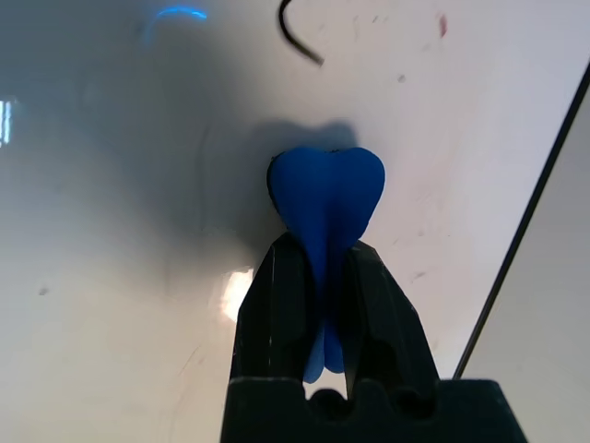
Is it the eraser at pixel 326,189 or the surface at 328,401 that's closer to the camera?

The surface at 328,401

